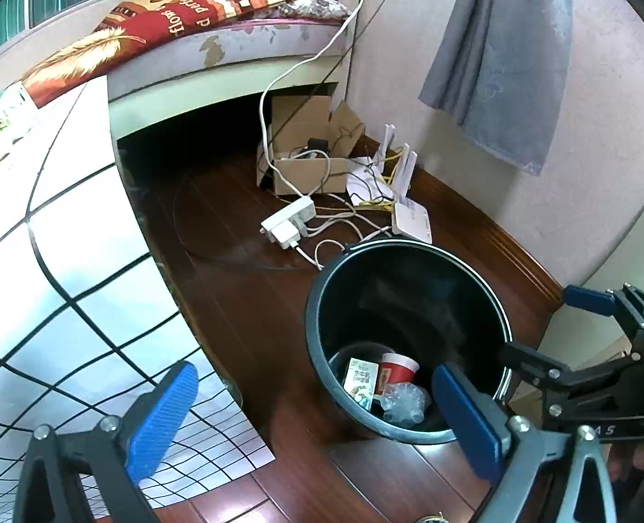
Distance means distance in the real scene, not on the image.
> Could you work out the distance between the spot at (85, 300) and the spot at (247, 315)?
45.8 cm
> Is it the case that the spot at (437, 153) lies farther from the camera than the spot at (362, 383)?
Yes
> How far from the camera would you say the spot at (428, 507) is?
31.0 cm
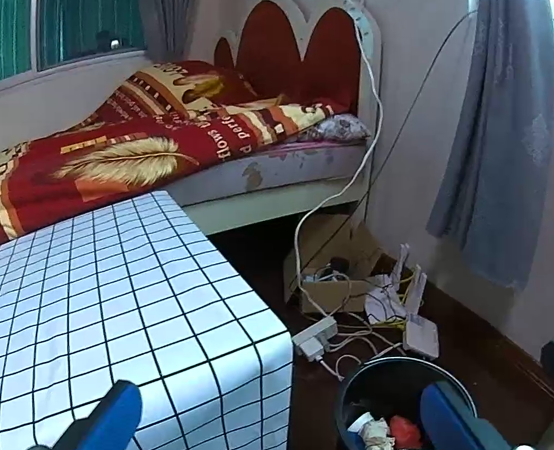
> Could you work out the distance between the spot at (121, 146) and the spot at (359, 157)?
73.0 cm
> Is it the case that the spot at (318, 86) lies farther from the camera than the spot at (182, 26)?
No
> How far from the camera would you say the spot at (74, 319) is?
33.1 cm
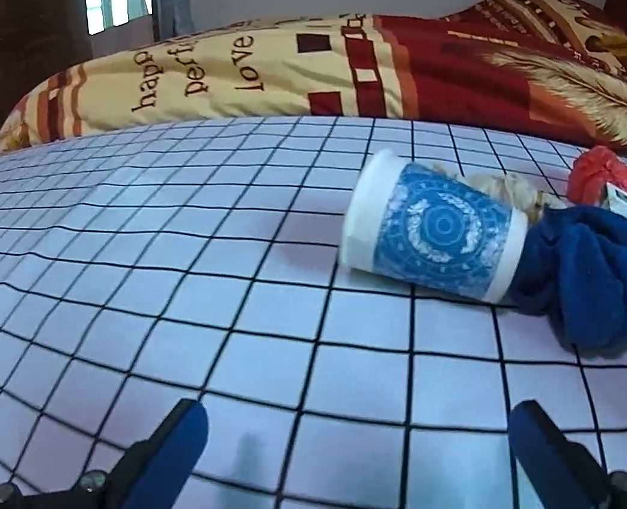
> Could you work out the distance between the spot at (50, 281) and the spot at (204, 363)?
16.2 cm
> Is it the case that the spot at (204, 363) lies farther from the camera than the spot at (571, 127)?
No
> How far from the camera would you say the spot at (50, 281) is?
22.5 cm
